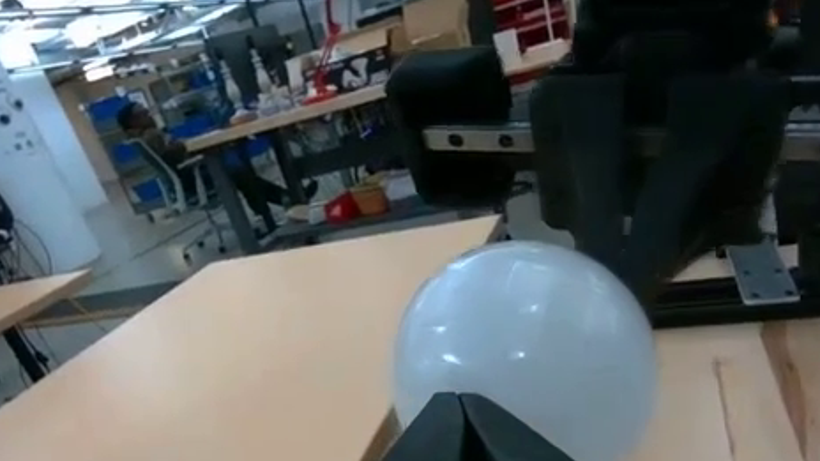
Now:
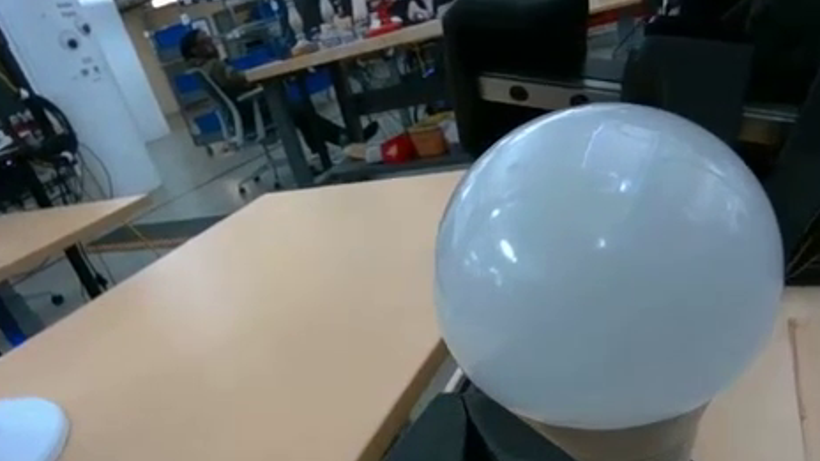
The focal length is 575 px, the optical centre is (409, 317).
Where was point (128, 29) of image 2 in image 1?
[62, 102]
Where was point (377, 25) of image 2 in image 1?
[313, 93]
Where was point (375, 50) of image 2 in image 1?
[313, 116]
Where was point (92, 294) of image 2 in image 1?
[34, 376]
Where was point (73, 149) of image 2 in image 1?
[8, 226]
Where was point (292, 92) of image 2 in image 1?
[232, 157]
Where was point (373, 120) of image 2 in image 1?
[314, 180]
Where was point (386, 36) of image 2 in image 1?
[322, 103]
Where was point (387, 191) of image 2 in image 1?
[334, 254]
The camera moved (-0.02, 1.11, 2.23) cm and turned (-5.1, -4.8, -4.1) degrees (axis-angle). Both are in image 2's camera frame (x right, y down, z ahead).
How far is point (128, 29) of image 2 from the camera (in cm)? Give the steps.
In image 1: (62, 102)
Lens distortion: small
Without the rotation = (62, 102) rotated by (5.1, 4.8, 4.1) degrees = (130, 30)
Parallax in x = 130 - 128 = 2 px, too small to triangulate
Estimated depth ≈ 528.0 cm
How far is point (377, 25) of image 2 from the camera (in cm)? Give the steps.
In image 1: (313, 93)
Lens distortion: small
Without the rotation = (313, 93) rotated by (5.1, 4.8, 4.1) degrees = (378, 29)
Parallax in y = 29 - 25 = 4 px, too small to triangulate
Estimated depth ≈ 240.4 cm
